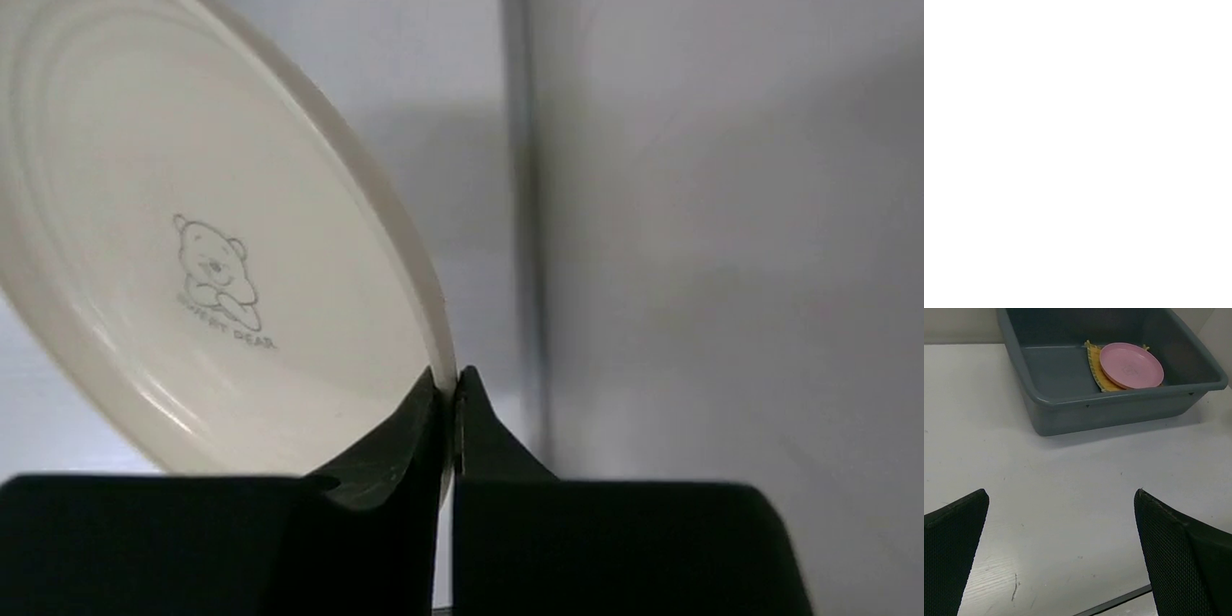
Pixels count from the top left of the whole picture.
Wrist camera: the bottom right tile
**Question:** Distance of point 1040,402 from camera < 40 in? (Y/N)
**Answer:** Y

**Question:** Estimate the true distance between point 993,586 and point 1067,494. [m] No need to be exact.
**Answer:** 0.21 m

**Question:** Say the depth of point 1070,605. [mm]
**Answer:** 416 mm

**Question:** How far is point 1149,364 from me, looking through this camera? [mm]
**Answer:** 771 mm

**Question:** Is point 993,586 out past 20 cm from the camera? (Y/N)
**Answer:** Y

